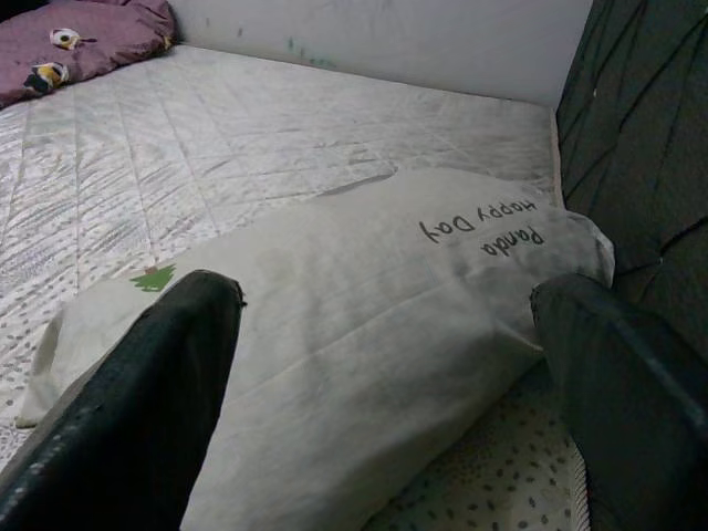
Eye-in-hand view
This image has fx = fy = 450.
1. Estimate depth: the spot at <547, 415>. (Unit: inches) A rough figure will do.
18
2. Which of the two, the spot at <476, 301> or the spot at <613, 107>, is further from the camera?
spot at <613, 107>
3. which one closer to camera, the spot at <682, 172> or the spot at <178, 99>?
spot at <682, 172>
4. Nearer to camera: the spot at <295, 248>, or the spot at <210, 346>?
spot at <210, 346>
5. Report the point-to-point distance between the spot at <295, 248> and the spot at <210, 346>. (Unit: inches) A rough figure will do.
13
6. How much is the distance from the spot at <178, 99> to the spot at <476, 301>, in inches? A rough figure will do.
41
